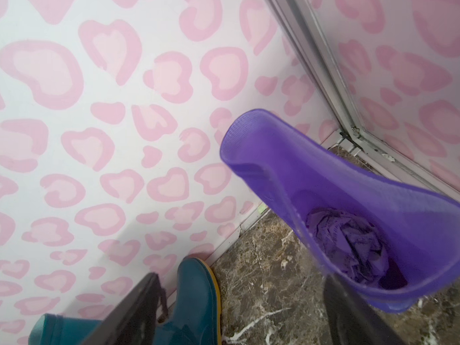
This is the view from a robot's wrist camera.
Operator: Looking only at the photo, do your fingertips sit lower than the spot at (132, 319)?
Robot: Nope.
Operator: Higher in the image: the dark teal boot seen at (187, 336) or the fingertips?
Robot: The fingertips.
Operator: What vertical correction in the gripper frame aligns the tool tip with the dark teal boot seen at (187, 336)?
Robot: 31.3 centimetres down.
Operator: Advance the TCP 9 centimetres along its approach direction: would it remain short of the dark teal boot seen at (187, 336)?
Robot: Yep.
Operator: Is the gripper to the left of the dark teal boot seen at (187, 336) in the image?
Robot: Nope.
